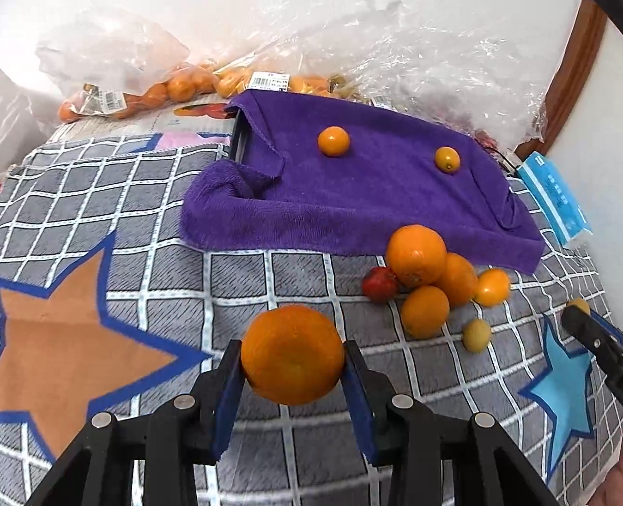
From the checked blanket at (159, 279) to the small red fruit at (379, 284) it is 142 millimetres.
Looking through the camera, the checked blanket at (159, 279) is about 159 millimetres away.
In camera coordinates, the small red fruit at (379, 284) has a depth of 183 millimetres.
From the lens, the surface at (220, 433) is about 62 millimetres away.
Seen from the camera, the surface at (112, 395) lies at a depth of 112 millimetres.
The vector from the surface at (186, 123) to the surface at (220, 433) has a length of 324 millimetres.
